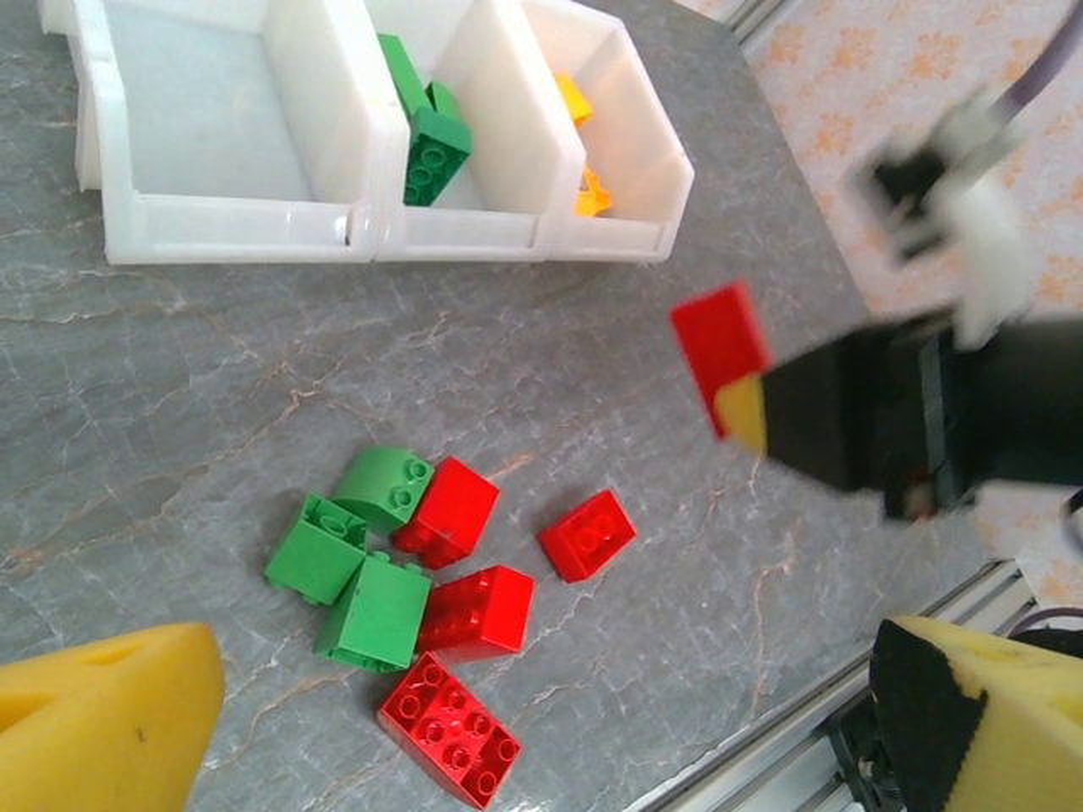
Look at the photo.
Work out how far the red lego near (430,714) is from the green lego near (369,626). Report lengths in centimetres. 4.9 centimetres
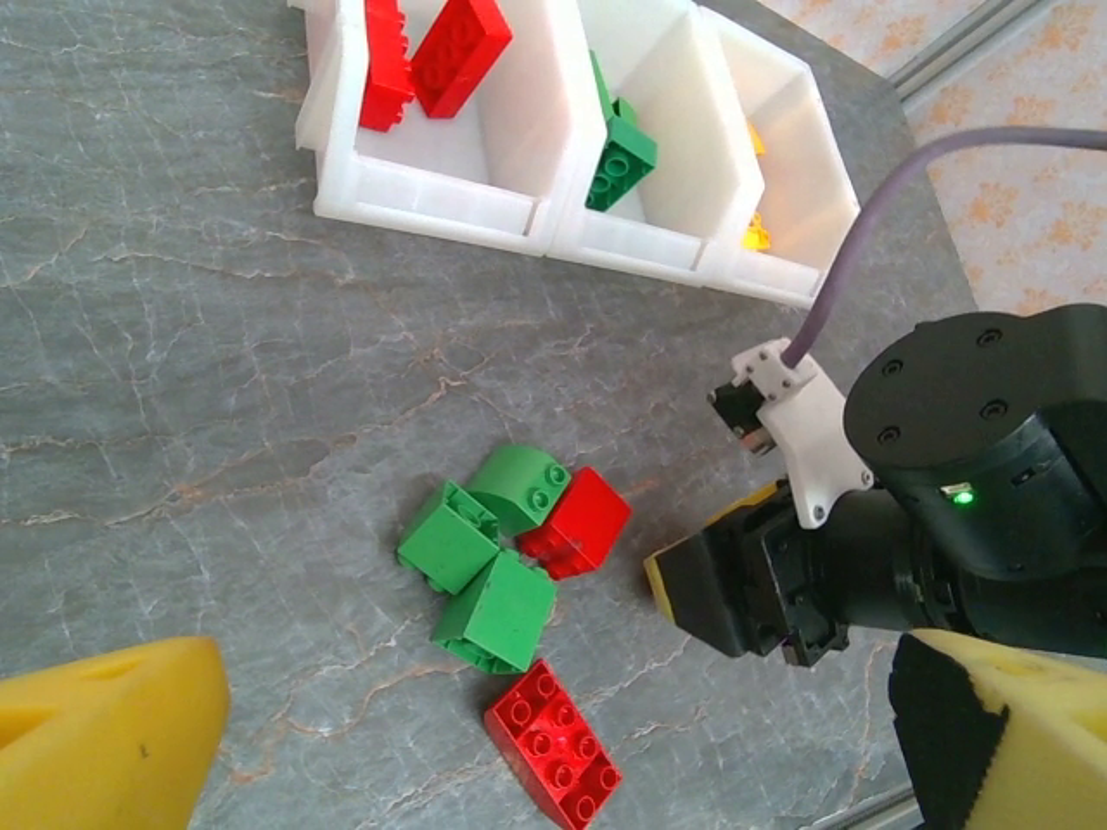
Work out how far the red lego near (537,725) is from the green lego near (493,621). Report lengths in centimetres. 5.0 centimetres
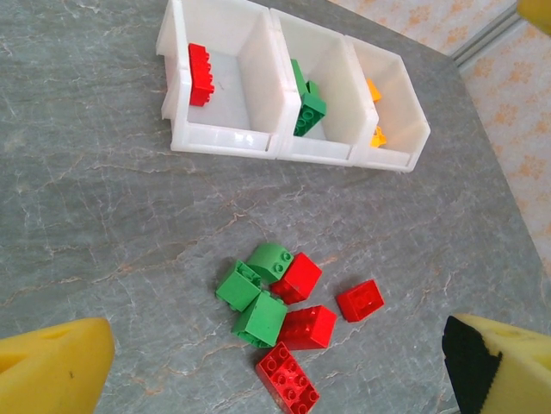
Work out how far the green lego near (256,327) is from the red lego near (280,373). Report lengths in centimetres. 5.0 centimetres
